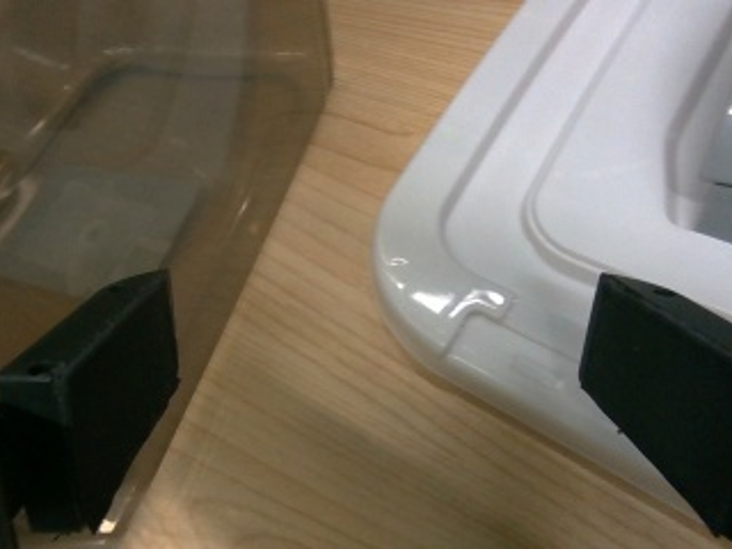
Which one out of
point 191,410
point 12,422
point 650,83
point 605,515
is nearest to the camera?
point 12,422

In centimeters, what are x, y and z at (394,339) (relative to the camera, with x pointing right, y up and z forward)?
(0.7, -1.8, 13.5)

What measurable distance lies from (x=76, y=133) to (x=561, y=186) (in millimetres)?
185

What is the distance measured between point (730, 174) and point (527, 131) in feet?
0.17

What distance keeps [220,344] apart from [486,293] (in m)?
0.07

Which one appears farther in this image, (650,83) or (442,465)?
(650,83)

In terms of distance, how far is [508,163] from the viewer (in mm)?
147

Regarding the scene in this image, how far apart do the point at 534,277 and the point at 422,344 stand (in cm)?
3.3

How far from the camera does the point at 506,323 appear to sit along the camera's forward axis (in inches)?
4.82

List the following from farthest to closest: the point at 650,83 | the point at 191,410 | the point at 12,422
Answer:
the point at 650,83 → the point at 191,410 → the point at 12,422

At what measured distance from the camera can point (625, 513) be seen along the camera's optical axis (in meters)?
0.11

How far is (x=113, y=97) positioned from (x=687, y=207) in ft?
0.69

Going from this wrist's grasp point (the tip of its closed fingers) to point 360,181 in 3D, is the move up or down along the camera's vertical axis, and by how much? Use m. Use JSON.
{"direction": "up", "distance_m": 0.037}

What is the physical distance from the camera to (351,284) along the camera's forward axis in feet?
0.48

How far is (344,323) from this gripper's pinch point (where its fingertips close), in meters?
0.03

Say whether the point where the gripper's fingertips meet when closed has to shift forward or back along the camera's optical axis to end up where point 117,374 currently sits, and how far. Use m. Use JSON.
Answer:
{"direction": "back", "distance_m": 0.045}

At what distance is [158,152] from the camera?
18.4 cm

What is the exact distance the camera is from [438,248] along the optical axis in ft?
0.44

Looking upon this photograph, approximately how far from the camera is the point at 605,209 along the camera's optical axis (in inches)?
5.26

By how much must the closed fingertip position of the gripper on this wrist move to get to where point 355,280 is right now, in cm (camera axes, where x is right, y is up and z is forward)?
(-0.3, 0.5, 3.3)

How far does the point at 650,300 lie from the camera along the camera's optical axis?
78mm

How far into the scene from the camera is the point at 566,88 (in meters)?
0.16

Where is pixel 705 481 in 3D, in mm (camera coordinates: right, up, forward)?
(45, -27, 69)

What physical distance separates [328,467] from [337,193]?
85 millimetres

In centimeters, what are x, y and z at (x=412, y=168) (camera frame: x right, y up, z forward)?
(1.4, 3.2, 14.9)

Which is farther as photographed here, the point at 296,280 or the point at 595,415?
the point at 296,280

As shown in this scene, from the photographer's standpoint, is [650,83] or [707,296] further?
[650,83]
